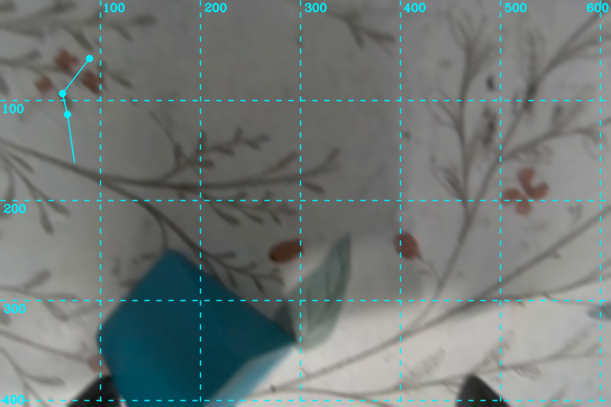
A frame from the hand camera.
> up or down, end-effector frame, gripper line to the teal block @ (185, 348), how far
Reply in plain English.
Jog 0.7 in up.
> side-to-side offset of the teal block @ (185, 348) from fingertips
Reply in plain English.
Should be 0.9 in left.
